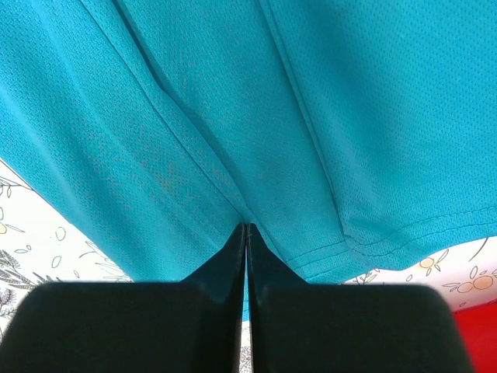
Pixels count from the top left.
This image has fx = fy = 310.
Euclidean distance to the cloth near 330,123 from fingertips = 0.063 metres
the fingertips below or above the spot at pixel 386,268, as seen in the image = above
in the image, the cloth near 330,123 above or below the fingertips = above
